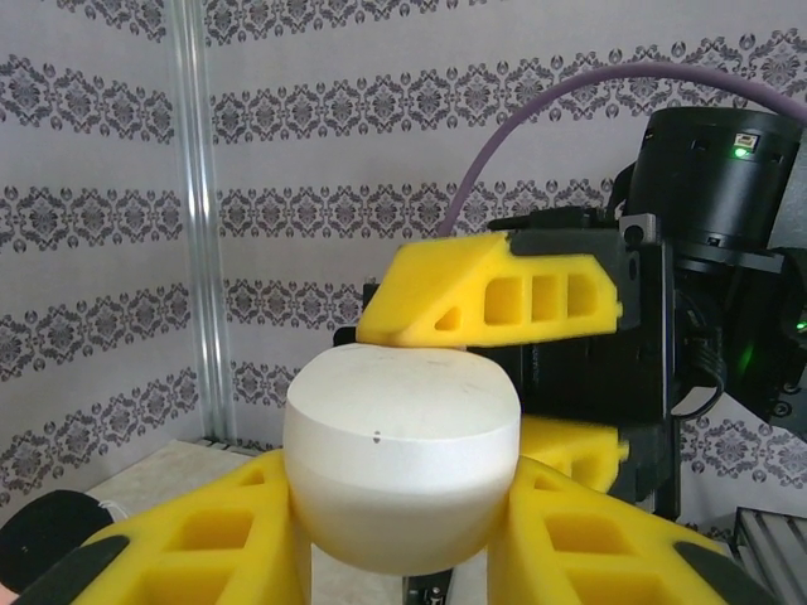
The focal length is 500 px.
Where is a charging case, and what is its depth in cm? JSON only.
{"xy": [401, 455], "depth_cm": 6.7}
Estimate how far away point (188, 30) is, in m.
0.693
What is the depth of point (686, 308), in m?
0.187
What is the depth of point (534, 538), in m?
0.062
